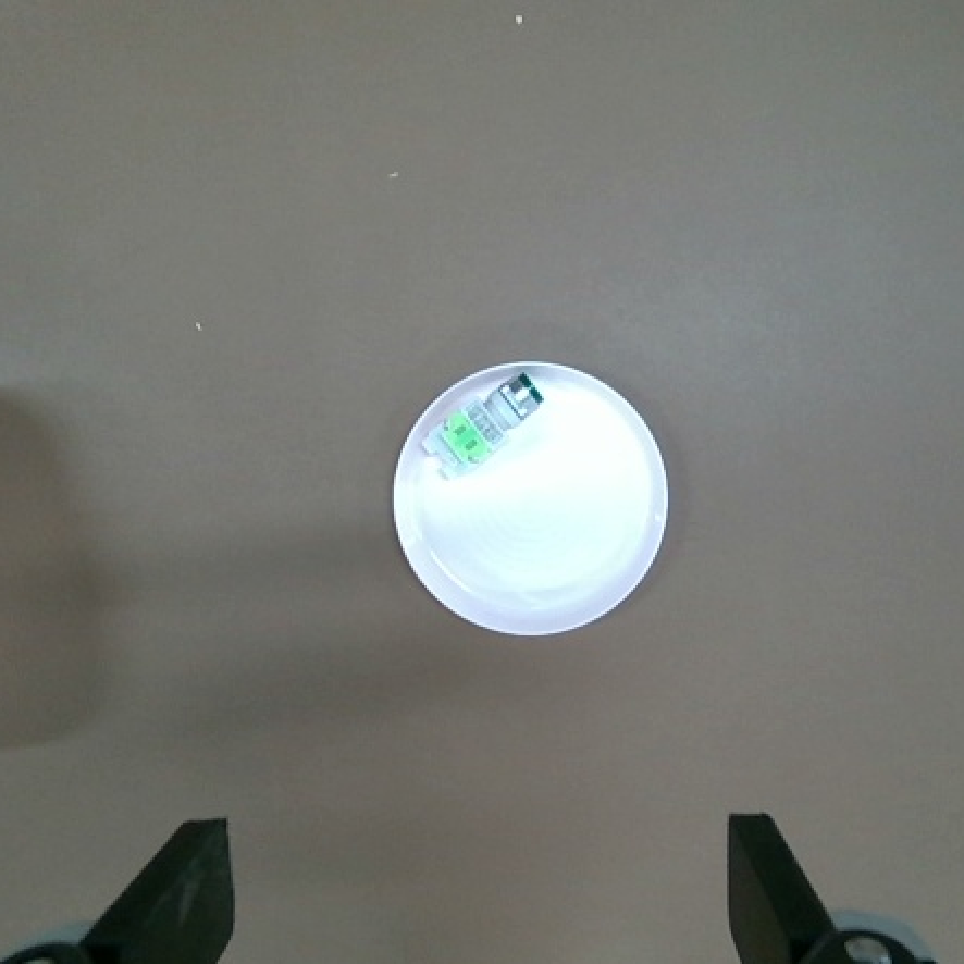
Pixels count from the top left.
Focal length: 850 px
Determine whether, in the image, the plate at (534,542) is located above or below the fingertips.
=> above
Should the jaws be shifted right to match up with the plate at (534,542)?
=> yes
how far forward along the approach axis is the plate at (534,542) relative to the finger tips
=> 0.424 meters
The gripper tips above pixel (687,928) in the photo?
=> yes
